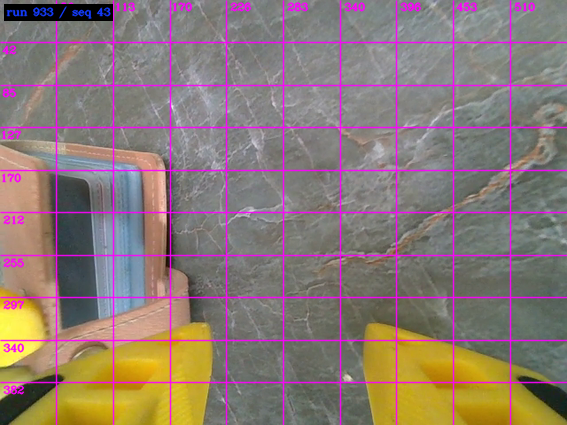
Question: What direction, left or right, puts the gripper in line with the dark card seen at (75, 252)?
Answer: left

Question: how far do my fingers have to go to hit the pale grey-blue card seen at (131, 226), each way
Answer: left by 0.055 m, up by 0.015 m, forward by 0.037 m

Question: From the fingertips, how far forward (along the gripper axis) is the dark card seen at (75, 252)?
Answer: about 0.024 m

